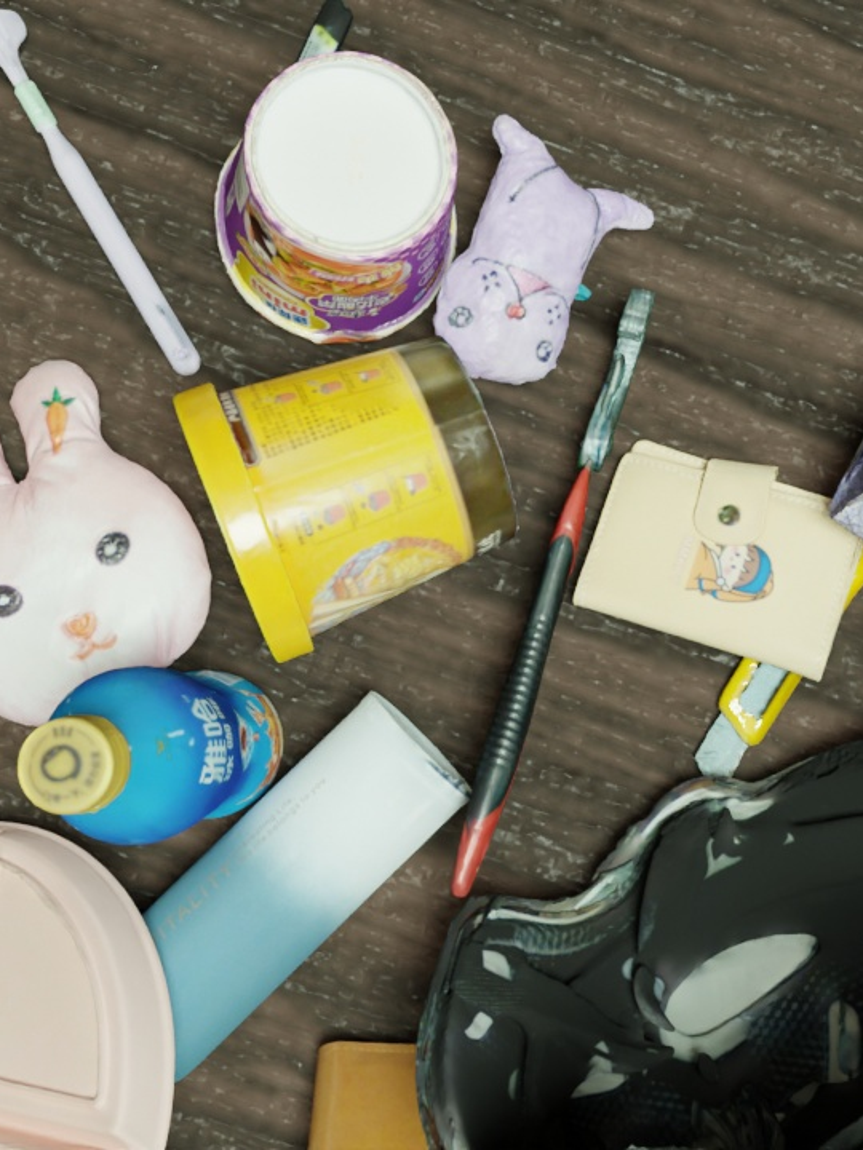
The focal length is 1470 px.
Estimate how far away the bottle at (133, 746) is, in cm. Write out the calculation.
Edges: (19, 755), (282, 755)
True size ≈ 9.9 cm
Size in pixels = 282 - 19 = 263 px
Depth = focal length * true size / size in pixels = 1470 * 9.9 / 263 = 55.3 cm
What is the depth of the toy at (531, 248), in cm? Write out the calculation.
Edges: (606, 189), (478, 379)
True size ≈ 10.1 cm
Size in pixels = sqrt((606 - 478)^2 + (379 - 189)^2) = 229 px
Depth = focal length * true size / size in pixels = 1470 * 10.1 / 229 = 64.8 cm
